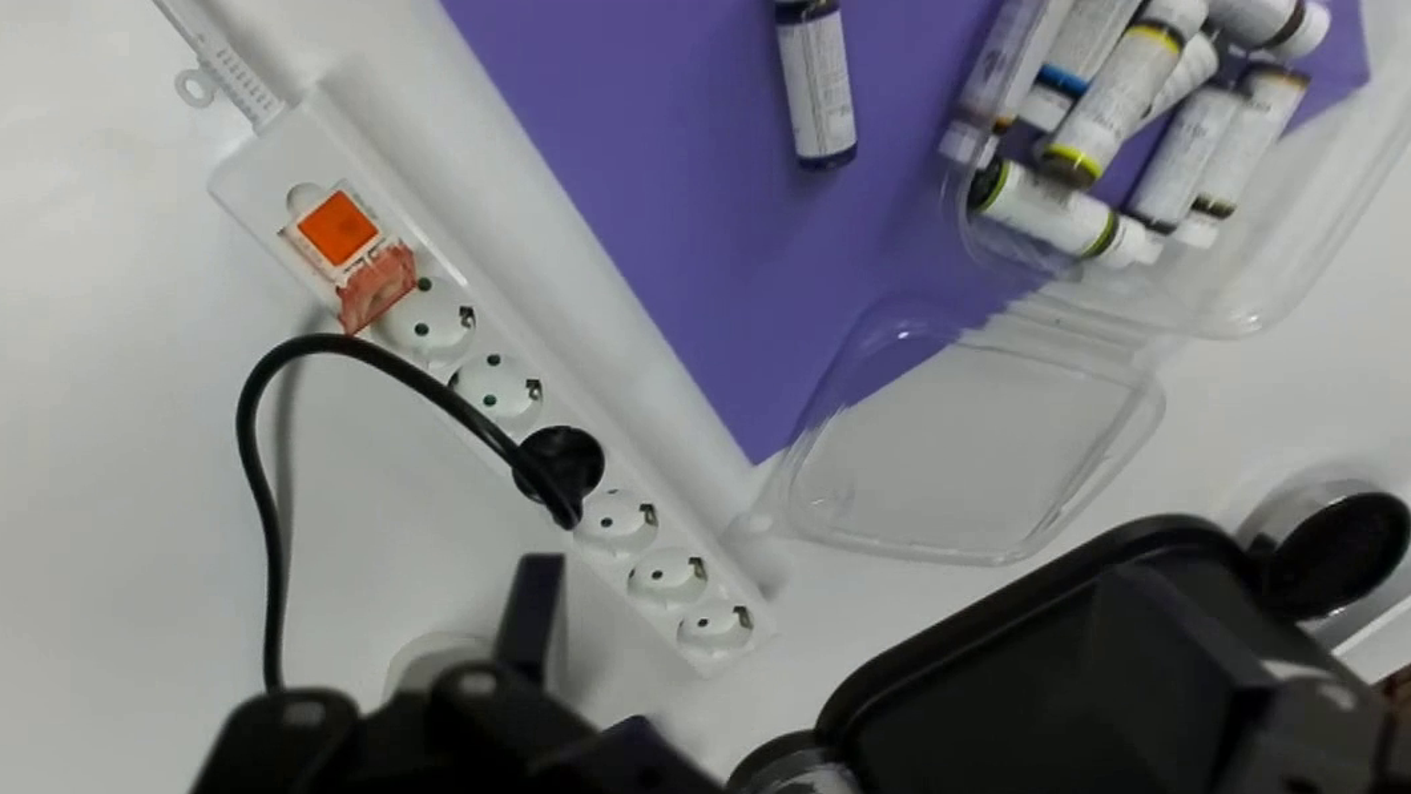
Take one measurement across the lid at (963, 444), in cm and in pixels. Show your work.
Real size ≈ 14.1 cm
Edges: (926, 559), (1007, 314)
Size in the image = √((1007 - 926)² + (559 - 314)²) = 258 px
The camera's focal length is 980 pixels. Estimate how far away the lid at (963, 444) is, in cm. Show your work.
Distance = focal length · real size / size in the image = 980 · 14.1 / 258 = 53.6 cm
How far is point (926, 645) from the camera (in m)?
0.565
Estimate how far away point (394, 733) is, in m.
0.114
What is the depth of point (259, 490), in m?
0.411
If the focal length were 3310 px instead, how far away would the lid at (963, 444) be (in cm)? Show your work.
Distance = focal length · real size / size in the image = 3310 · 14.1 / 258 = 180.9 cm
